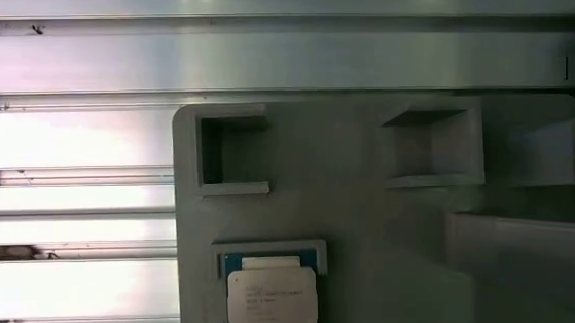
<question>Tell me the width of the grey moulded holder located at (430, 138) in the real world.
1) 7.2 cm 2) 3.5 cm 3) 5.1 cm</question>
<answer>3</answer>
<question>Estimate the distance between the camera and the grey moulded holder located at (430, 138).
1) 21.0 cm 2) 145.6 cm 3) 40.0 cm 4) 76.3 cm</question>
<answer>1</answer>
